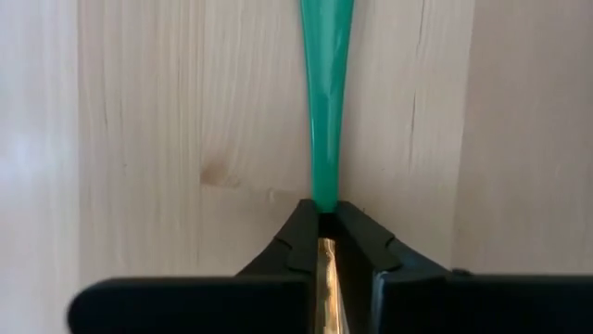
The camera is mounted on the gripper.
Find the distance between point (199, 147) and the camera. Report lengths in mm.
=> Around 101 millimetres.
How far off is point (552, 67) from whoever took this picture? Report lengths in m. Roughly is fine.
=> I'd estimate 0.10 metres.
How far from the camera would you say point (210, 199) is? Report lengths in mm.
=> Around 103 millimetres.
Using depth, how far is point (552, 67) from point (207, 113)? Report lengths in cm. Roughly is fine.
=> The distance is about 11 centimetres.
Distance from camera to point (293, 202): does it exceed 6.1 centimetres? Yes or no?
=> Yes
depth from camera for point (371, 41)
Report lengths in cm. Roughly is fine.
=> That's 10 centimetres.
